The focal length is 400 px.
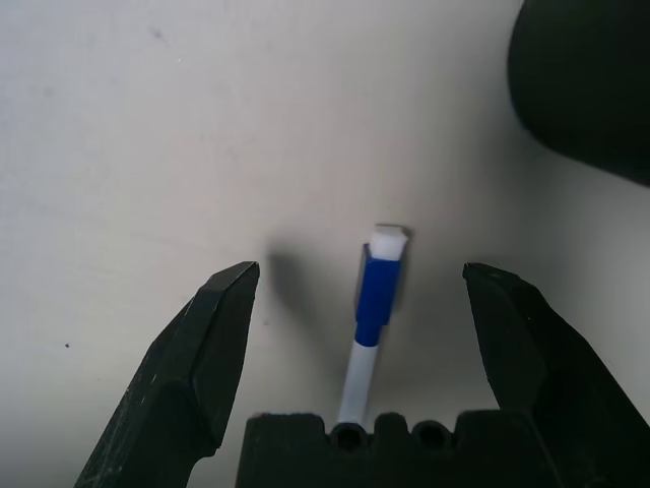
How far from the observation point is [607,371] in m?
0.073

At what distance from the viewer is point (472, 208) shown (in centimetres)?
12.7

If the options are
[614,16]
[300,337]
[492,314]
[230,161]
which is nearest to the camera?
[614,16]

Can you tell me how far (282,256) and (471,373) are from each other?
0.276ft

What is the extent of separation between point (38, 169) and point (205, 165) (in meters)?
0.054

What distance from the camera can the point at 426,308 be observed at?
0.140 m

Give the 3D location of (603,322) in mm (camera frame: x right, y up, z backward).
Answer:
(100, -28, -140)

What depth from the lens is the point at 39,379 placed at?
156mm

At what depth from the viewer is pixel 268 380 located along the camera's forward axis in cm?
15.4

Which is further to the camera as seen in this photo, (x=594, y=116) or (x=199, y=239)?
(x=199, y=239)

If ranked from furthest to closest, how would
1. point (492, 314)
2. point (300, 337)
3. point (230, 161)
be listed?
point (300, 337), point (230, 161), point (492, 314)

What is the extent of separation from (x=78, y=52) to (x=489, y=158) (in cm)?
12.4

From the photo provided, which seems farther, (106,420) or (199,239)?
(106,420)

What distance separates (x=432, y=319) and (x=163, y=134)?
0.108 metres

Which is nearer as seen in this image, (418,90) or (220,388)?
(220,388)

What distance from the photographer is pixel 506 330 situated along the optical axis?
9.3 centimetres

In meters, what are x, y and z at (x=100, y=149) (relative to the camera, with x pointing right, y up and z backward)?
(-0.069, 0.029, -0.123)

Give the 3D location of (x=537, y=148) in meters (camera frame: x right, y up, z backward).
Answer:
(0.065, 0.028, -0.119)

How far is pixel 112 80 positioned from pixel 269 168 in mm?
52

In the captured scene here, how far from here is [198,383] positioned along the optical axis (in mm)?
75

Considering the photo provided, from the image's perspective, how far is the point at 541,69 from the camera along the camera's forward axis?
96mm

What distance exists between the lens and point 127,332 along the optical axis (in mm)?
147
